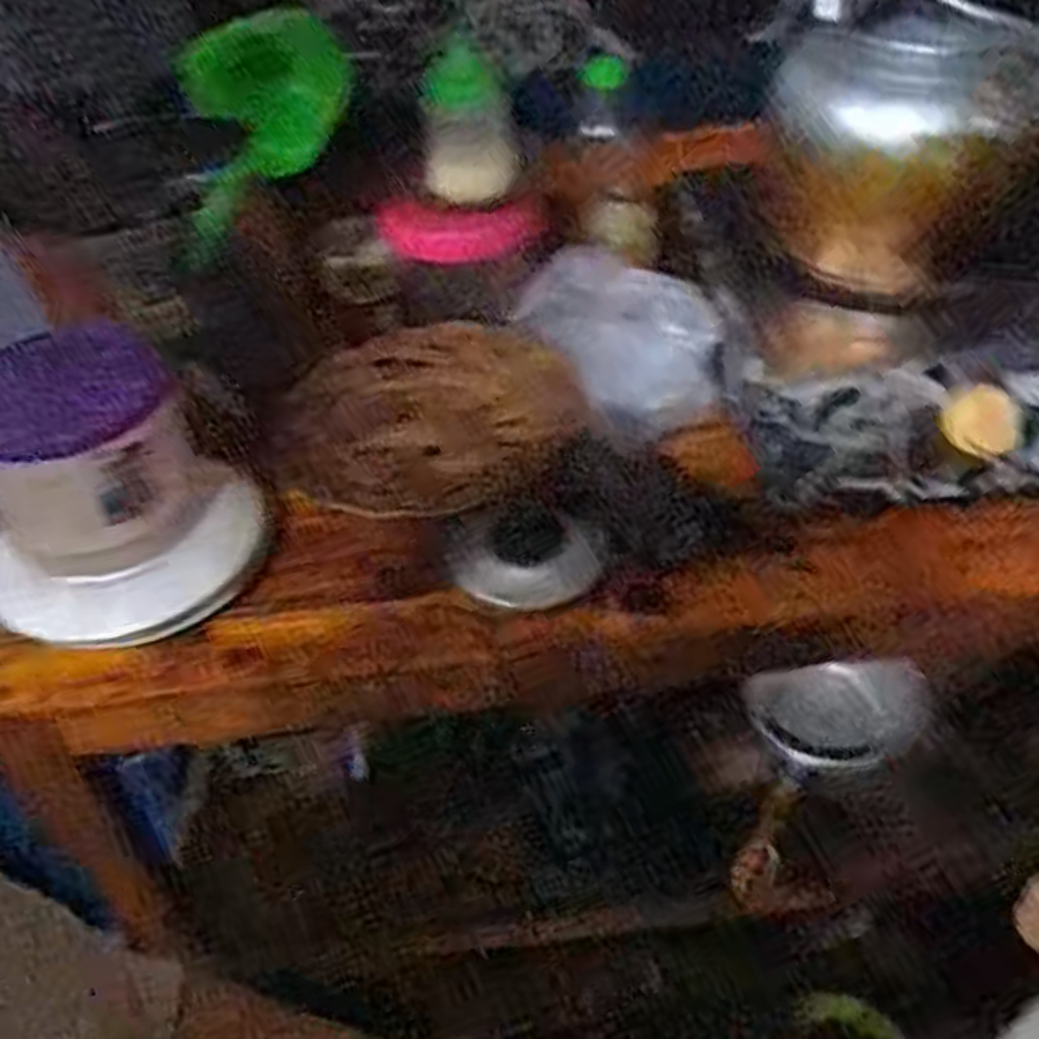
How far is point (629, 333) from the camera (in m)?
0.851
